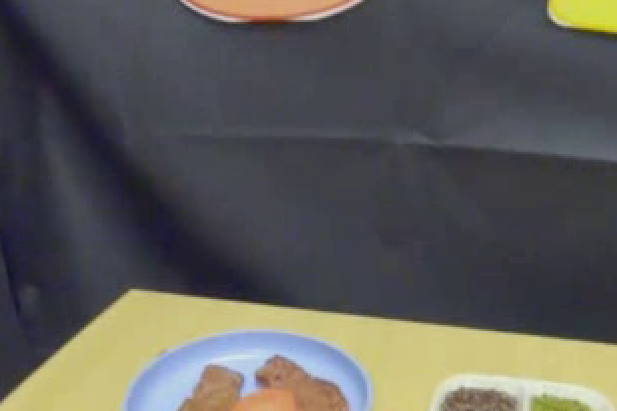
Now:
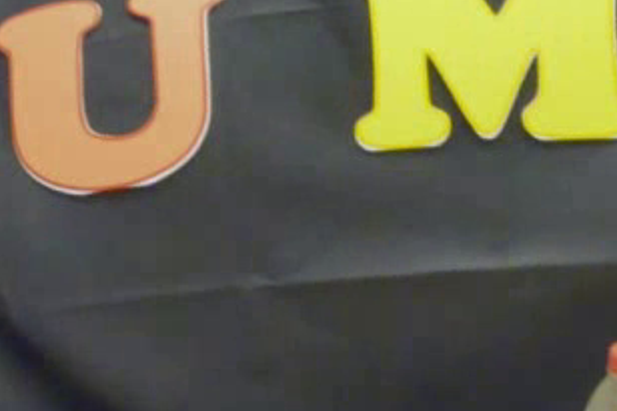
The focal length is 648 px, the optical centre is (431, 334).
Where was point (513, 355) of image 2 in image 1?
out of view
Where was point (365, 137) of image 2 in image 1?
[558, 11]
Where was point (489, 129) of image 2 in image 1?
out of view
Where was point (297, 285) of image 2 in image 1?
[461, 154]
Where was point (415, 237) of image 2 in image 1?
[598, 124]
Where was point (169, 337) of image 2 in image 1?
[302, 191]
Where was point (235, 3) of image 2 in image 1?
out of view
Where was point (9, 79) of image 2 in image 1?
out of view
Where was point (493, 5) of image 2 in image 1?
out of view
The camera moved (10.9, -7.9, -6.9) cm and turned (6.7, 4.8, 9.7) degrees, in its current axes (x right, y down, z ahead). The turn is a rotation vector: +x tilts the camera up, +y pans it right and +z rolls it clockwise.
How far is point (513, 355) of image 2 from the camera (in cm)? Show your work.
Match in image 1: out of view, so can't triangulate
Estimated depth ≈ 85.8 cm
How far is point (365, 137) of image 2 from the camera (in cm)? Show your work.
Match in image 1: (558, 11)
Lens distortion: too large to triangulate
Estimated depth ≈ 75.1 cm
